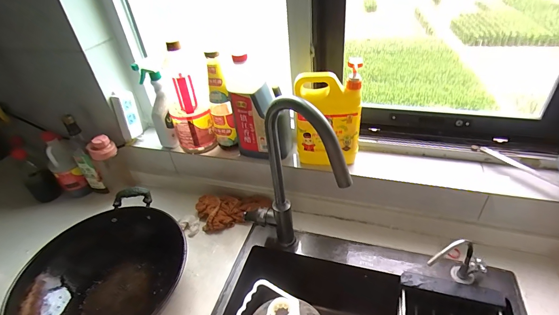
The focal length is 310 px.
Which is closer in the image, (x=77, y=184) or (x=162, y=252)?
(x=162, y=252)

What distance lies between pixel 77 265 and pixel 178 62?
21.24 inches

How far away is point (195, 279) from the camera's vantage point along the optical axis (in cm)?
71.5

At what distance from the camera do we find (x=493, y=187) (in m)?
0.703

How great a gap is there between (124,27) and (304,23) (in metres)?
0.475

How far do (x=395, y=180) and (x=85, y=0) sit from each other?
2.851 ft

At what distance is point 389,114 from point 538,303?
1.628 feet

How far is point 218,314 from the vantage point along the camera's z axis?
64.5 centimetres

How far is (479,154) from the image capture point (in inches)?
28.72

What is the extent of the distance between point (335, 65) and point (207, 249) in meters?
0.564

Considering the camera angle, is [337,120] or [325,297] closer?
[337,120]

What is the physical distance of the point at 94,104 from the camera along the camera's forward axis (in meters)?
0.780

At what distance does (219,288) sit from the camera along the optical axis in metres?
0.703

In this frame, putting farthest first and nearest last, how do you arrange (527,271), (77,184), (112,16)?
(77,184) > (112,16) > (527,271)

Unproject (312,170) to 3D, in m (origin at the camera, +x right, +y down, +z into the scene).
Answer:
(0.084, 0.032, 0.783)

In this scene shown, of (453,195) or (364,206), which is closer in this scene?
(453,195)

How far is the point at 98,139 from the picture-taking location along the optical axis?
83.8 centimetres

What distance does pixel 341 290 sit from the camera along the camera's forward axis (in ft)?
3.340

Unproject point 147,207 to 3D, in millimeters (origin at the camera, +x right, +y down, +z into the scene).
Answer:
(-339, 127, 789)

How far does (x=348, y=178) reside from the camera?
1.532ft

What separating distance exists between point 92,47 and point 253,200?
22.02 inches

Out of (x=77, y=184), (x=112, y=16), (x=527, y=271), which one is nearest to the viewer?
(x=527, y=271)

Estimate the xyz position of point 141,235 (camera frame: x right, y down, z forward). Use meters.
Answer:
(-0.335, 0.189, 0.750)
